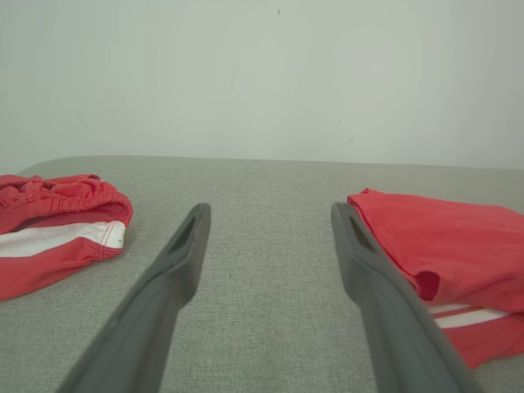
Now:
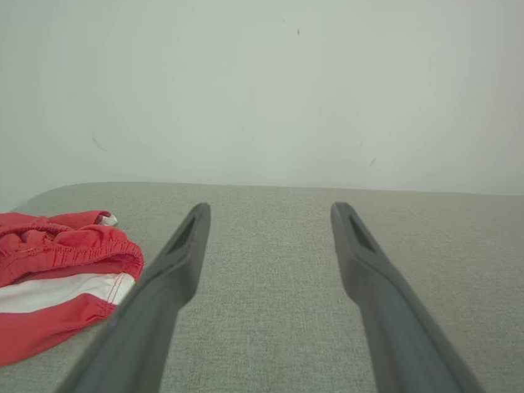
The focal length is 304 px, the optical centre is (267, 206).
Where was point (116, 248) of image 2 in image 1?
[107, 197]
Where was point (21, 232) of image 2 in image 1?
[19, 185]
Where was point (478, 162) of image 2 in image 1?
[449, 138]
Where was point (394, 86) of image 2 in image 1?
[370, 64]
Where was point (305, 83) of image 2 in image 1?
[286, 60]
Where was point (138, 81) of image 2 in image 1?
[123, 58]
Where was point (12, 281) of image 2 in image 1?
[12, 229]
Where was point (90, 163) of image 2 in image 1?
[77, 140]
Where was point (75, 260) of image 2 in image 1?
[70, 207]
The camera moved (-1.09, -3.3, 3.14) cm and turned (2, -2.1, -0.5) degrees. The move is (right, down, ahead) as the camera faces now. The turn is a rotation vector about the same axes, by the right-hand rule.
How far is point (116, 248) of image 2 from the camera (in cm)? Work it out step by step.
Match in image 1: (107, 197)
Lens distortion: small
With the camera's turn undone = (107, 197) rotated by (-2, 2.1, 0.5) degrees = (121, 206)
Disparity in y = 206 - 248 = -42 px
Pixels from centre = 206 - 206 = 0 px
Depth = (focal length · move down - pixels from centre · move ahead) / disparity = (304 · (-3.3) - 0 · 3.14) / (-42) = (-1003.2 - 0) / (-42) = -1003.2 / (-42) = 23.9 cm
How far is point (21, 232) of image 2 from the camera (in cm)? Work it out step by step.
Match in image 1: (19, 185)
Lens distortion: too large to triangulate
Depth by eye ≈ 24.9 cm
